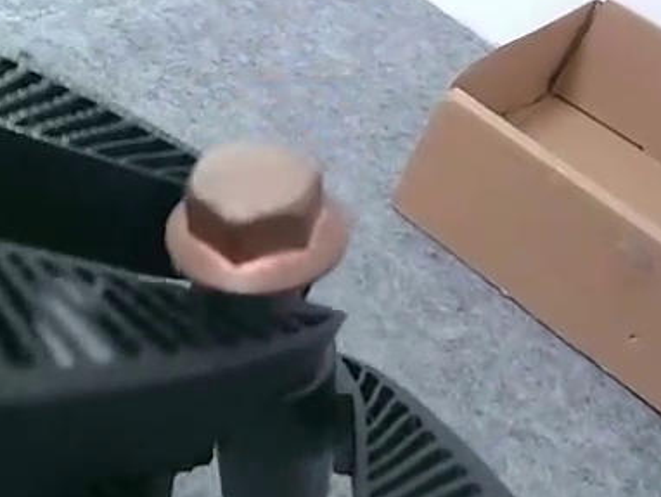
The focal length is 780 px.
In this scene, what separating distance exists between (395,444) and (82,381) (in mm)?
49

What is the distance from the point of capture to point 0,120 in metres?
0.088

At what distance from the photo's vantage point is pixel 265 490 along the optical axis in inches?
4.92

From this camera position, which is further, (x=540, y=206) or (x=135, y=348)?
(x=540, y=206)

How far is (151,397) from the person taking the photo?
3.05 inches

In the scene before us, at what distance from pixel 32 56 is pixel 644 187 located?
0.331m

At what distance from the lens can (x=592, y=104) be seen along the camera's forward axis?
1.557 feet

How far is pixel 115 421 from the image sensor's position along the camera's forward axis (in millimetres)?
76

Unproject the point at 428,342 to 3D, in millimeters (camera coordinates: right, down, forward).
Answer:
(39, 38, 315)

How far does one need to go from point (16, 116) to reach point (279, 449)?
6.0 centimetres

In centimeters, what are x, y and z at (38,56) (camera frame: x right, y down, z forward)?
(-13.4, -8.8, 35.6)

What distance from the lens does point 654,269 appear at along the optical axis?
11.79 inches

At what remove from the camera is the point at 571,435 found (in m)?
0.306

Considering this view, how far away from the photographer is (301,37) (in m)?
0.440

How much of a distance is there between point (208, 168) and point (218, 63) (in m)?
0.327

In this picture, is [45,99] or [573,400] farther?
[573,400]

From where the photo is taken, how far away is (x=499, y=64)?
0.372m

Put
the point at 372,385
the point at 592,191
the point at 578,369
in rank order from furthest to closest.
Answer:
1. the point at 578,369
2. the point at 592,191
3. the point at 372,385

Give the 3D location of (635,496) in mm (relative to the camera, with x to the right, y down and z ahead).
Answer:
(114, 92, 296)

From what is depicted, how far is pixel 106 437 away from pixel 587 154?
1.363 ft

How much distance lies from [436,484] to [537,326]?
25.6cm

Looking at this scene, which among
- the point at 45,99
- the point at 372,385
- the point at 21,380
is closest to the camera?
the point at 21,380
